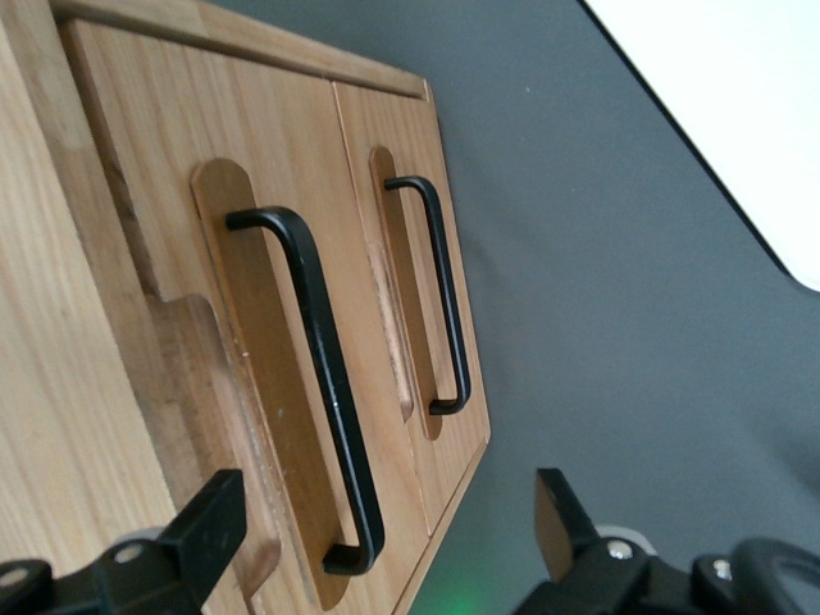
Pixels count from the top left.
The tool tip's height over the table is 0.316 m.
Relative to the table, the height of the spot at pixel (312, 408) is 0.267 m.
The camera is 0.429 m above the table.
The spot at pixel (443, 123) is 0.000 m above the table.
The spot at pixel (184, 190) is 0.296 m above the table.
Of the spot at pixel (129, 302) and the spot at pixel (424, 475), the spot at pixel (424, 475) is lower.
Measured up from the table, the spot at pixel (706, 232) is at 0.000 m.
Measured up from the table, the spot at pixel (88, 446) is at 0.340 m.
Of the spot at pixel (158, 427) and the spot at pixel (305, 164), the spot at pixel (305, 164) is lower.
